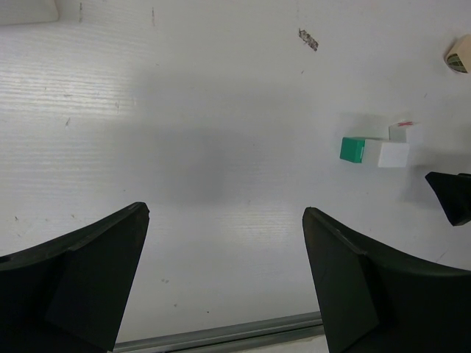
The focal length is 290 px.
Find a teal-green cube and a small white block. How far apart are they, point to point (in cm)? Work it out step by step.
Teal-green cube: pixel (352, 145), depth: about 37.0 cm
Small white block: pixel (405, 132), depth: about 39.9 cm
Gap in the image plane: about 8.9 cm
Depth gap = 39.9 - 37.0 = 2.9 cm
Total distance = sqrt(gap in the image plane^2 + depth gap^2) = sqrt(8.9^2 + 2.9^2) = 9.4 cm
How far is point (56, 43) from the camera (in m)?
0.262
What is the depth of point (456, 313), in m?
0.051
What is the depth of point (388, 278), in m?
0.067
